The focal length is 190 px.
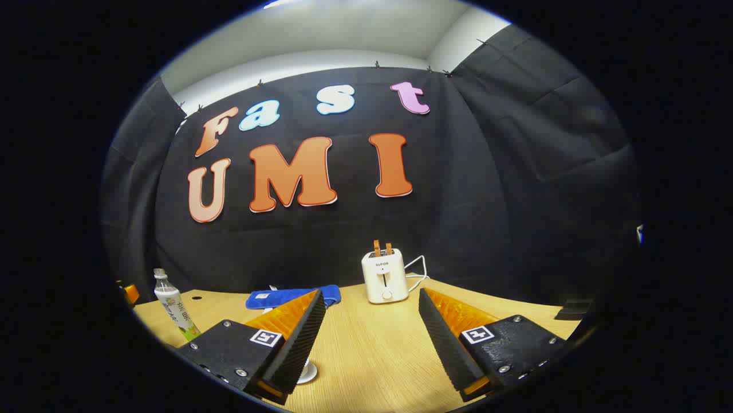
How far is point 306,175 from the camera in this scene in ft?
2.343

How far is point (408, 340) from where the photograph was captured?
26.7cm

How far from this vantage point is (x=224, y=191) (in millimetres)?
623

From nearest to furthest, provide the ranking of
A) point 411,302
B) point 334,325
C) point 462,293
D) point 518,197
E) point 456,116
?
point 334,325 → point 462,293 → point 411,302 → point 518,197 → point 456,116

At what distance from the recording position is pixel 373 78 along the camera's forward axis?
30.55 inches

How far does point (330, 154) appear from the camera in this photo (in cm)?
73.5

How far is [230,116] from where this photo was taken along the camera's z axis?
62.0cm

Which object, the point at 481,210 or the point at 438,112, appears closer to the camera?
the point at 481,210

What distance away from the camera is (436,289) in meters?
0.514

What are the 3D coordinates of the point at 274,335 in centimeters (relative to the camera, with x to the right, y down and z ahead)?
(-4.5, 6.8, 6.2)

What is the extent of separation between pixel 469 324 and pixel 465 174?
0.796 metres

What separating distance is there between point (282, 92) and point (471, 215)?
1132mm

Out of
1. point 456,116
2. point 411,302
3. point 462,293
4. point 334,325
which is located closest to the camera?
point 334,325

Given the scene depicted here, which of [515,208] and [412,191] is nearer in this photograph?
[515,208]

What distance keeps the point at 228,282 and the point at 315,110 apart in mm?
1000

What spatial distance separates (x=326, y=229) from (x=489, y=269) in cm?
71.7

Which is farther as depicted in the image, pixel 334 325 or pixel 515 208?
pixel 515 208

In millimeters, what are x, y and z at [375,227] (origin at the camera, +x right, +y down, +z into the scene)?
(43, 70, 779)

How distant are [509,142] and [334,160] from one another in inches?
30.53

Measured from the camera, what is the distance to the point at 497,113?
1.828ft

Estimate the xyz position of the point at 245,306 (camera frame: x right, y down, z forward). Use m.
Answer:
(-0.430, 0.381, 0.470)

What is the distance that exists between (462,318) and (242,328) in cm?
12.6

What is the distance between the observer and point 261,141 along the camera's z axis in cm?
66.5
